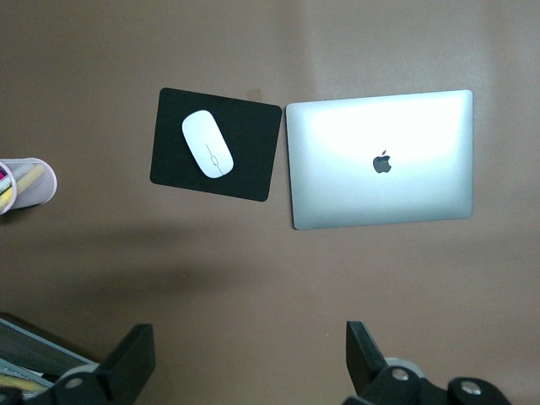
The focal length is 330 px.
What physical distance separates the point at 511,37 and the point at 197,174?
1.800 feet

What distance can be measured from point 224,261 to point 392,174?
0.325 metres

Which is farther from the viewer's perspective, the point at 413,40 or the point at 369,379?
the point at 413,40

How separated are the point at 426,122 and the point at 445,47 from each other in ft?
0.396

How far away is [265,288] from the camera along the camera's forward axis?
58.1cm

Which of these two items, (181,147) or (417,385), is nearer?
(417,385)

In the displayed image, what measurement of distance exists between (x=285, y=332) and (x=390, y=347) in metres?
0.192

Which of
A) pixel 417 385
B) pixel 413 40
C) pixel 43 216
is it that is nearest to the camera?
pixel 417 385

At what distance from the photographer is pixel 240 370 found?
23.80 inches

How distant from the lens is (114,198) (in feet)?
1.855

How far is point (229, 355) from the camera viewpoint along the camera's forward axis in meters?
0.601

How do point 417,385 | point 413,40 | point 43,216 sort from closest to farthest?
point 417,385
point 413,40
point 43,216

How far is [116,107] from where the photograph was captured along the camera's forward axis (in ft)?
1.783

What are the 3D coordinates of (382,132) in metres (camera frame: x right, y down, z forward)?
(0.180, -0.120, 0.534)

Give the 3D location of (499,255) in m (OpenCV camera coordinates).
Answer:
(0.393, 0.085, 0.562)

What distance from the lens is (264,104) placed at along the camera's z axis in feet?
1.759

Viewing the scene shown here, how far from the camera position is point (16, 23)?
52.9cm

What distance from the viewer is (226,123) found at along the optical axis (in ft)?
1.776

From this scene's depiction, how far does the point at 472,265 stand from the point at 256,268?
379 millimetres

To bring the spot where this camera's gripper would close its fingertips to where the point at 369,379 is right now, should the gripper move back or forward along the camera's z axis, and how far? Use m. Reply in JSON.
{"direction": "back", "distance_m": 0.050}

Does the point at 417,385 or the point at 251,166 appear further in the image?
the point at 251,166

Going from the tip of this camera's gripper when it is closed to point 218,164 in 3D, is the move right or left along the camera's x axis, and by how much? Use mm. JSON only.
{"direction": "left", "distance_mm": 77}

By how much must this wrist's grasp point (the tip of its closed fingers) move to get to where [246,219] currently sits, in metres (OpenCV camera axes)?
(-0.034, -0.039, 0.400)

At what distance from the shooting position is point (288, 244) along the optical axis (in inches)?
22.39

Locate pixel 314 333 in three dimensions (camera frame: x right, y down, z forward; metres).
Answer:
(0.075, 0.231, 0.591)

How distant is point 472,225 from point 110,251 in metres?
0.632

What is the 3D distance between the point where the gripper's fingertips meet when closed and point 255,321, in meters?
0.451
